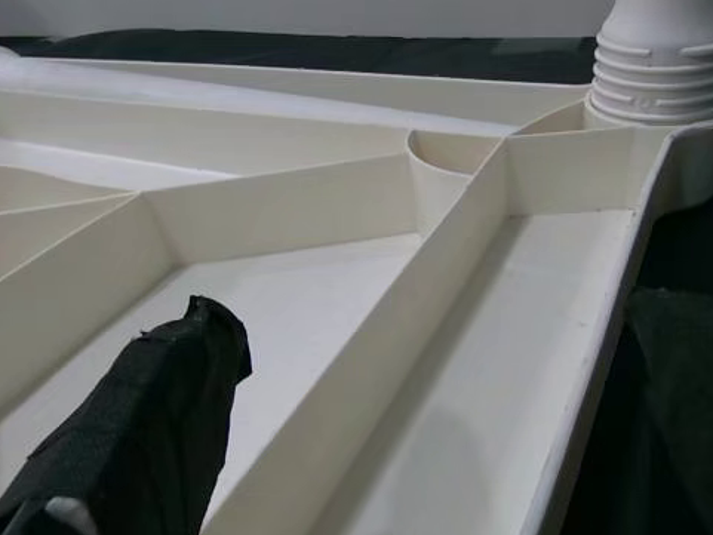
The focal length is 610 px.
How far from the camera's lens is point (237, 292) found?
251mm

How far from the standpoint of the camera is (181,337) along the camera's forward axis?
0.278ft

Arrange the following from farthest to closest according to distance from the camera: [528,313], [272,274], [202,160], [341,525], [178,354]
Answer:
[202,160] → [272,274] → [528,313] → [341,525] → [178,354]

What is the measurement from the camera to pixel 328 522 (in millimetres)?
152

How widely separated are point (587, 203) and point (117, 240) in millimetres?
189

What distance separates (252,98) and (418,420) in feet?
0.726

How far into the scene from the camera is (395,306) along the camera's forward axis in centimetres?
17.9

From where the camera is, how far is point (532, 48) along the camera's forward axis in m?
0.473

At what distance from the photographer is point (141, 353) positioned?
0.262 feet

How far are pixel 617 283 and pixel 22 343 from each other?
196 millimetres

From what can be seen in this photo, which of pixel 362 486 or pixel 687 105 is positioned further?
pixel 687 105

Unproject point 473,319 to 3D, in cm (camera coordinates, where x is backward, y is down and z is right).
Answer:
(-20.6, 1.8, 4.0)

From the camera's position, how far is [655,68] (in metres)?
0.220

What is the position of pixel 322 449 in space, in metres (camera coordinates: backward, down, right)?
(-0.154, 0.045, -0.008)

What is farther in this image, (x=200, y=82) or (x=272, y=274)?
(x=200, y=82)

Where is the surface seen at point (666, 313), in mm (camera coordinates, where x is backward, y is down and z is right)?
(-88, 7, 46)

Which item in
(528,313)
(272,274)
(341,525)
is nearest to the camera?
(341,525)

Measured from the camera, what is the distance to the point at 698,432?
79 millimetres

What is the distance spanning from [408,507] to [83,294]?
0.150 m

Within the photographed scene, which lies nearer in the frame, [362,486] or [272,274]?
[362,486]

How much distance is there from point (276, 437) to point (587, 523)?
0.078 m

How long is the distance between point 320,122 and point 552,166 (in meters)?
0.115

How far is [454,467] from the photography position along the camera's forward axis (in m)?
0.159
